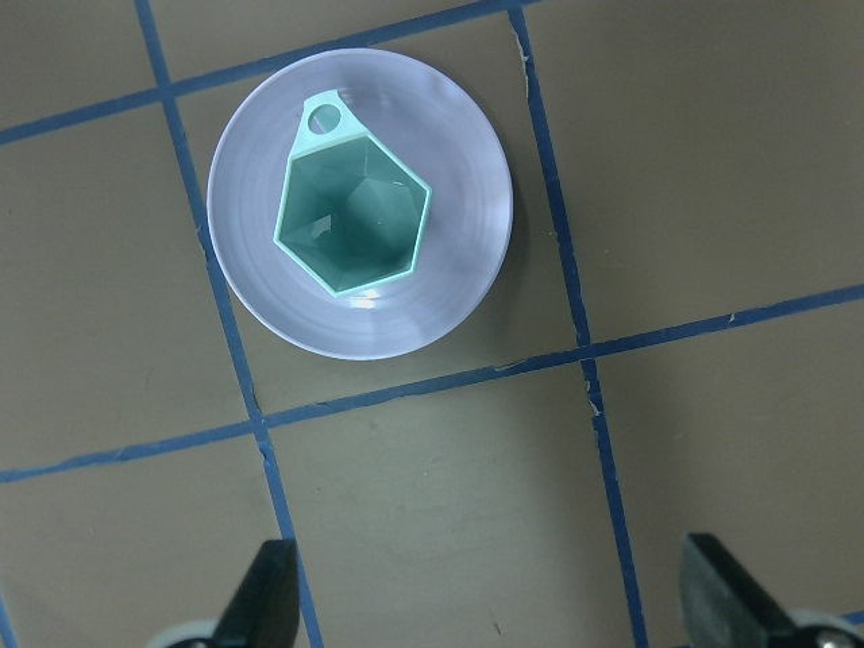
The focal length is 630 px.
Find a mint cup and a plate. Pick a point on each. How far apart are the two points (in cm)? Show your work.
Mint cup: at (355, 205), depth ≈ 43.2 cm
Plate: at (427, 120), depth ≈ 41.6 cm
Gap in the image plane ≈ 7.3 cm
Depth gap = 43.2 - 41.6 = 1.6 cm
Total distance = √(gap in the image plane² + depth gap²) = √(7.3² + 1.6²) = 7.5 cm
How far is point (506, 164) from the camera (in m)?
0.413
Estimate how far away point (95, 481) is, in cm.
48.5
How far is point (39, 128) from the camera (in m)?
0.436
